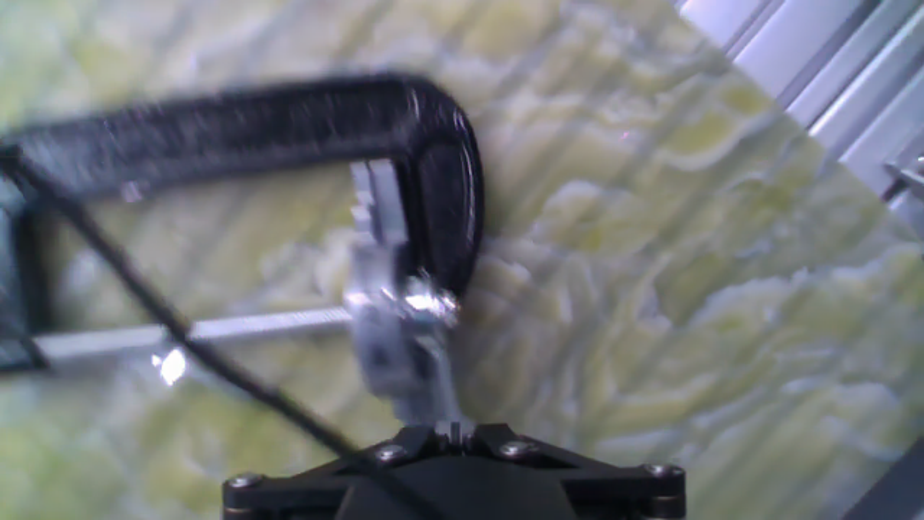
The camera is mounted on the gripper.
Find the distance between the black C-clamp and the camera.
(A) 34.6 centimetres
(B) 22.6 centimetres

(A) 34.6 centimetres

